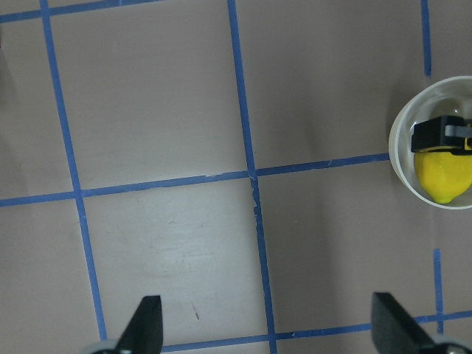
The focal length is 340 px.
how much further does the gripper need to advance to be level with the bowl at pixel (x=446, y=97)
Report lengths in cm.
Around 29.7 cm to go.
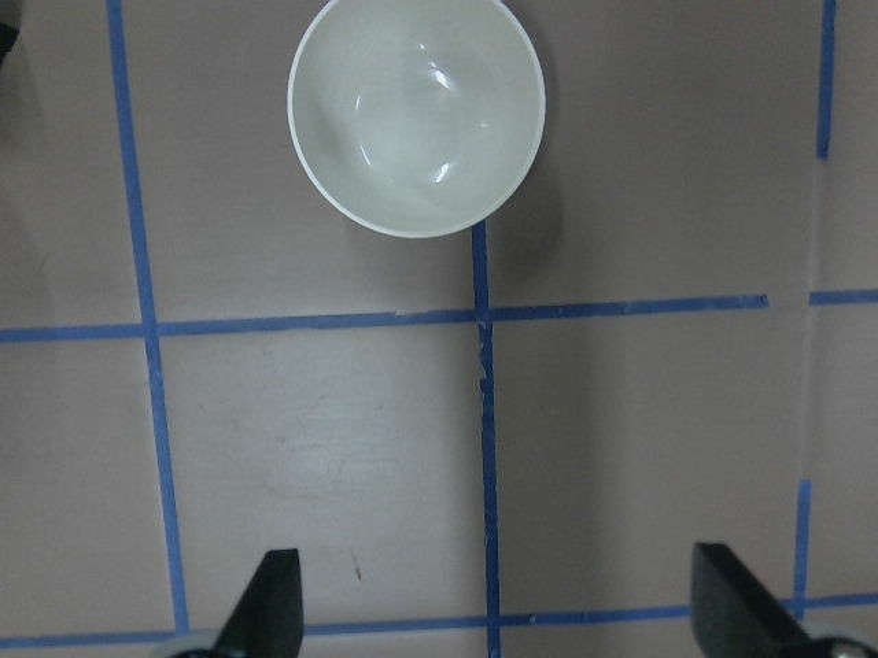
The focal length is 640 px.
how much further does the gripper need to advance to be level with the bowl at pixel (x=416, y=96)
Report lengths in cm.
Around 29.2 cm to go.
